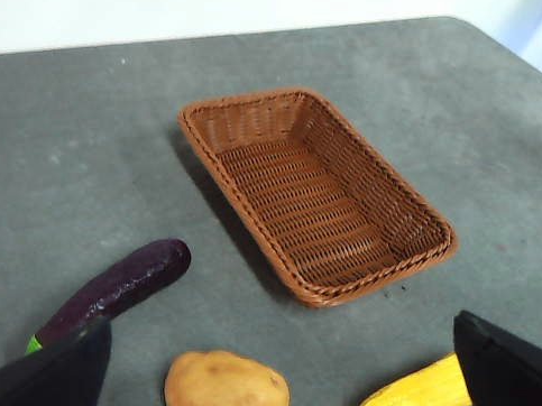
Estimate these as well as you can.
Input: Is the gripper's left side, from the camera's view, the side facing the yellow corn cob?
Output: no
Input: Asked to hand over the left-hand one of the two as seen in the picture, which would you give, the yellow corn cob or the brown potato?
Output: the brown potato
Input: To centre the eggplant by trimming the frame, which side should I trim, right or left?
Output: right
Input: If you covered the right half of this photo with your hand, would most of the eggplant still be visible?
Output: yes
